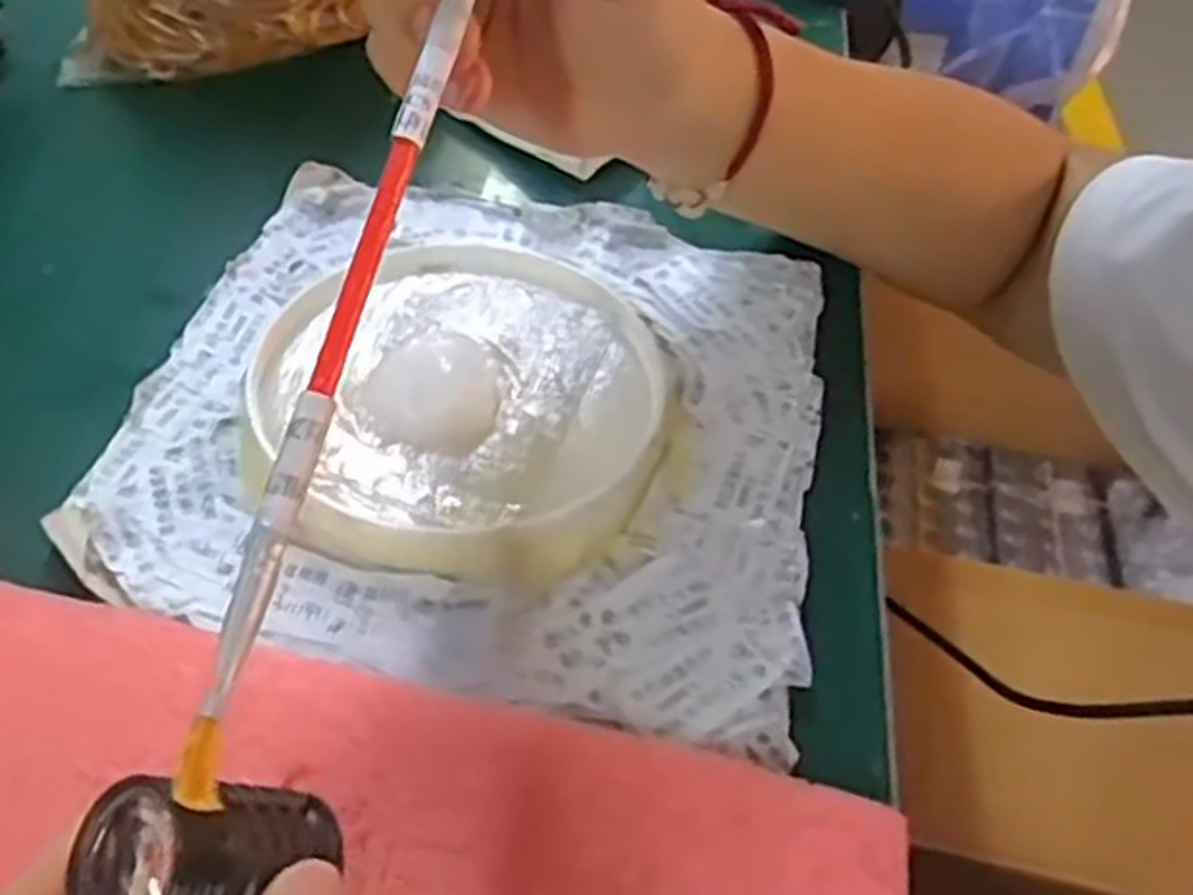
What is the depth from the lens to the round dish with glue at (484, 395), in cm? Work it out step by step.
Opposite edges: (243, 415), (676, 415)
Real size across the view ≈ 12.9 cm
Size in the image = 676 − 243 = 433 px
Focal length ≈ 1100 px
Distance from the camera = focal length × real size / size in the image = 1100 × 12.9 / 433 = 32.8 cm
